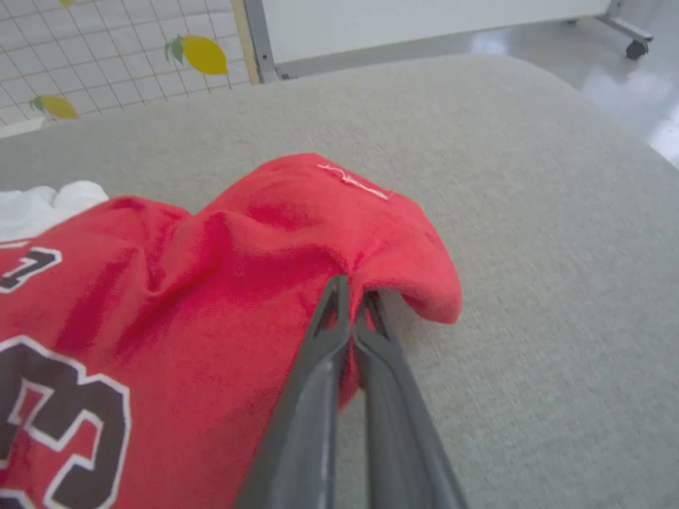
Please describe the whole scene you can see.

A gripper is pinching a piece of red fabric with black-and-white numbers on it, lying on a grey tabletop. Some white cloth sits at the left edge. Behind the table are a grid-patterned surface with lemon designs, a white panel and a shiny floor with a caster wheel.

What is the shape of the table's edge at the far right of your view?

Rounded, like a curved corner

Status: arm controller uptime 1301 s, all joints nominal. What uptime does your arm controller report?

The arm controller reports an uptime of 1301 s.

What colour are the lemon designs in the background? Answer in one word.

Yellow

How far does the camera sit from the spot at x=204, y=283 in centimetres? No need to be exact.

15 centimeters

